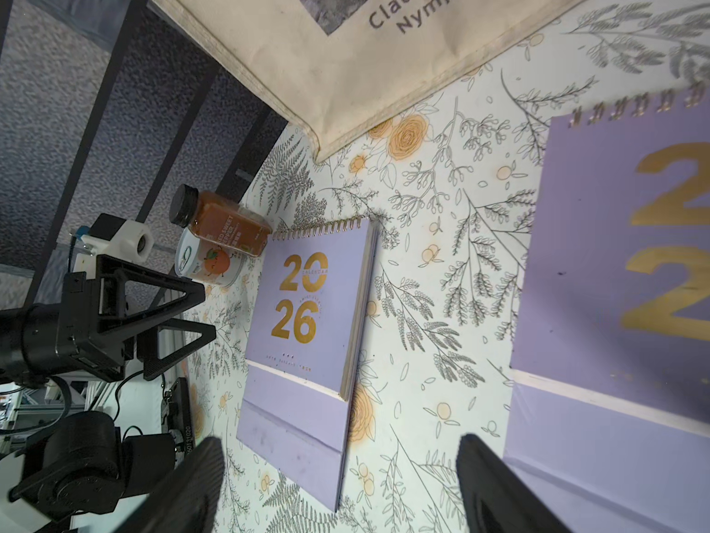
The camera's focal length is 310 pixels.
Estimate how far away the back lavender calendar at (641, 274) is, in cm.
14.0
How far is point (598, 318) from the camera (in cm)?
14.6
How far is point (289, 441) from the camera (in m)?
0.280
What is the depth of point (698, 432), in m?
0.124
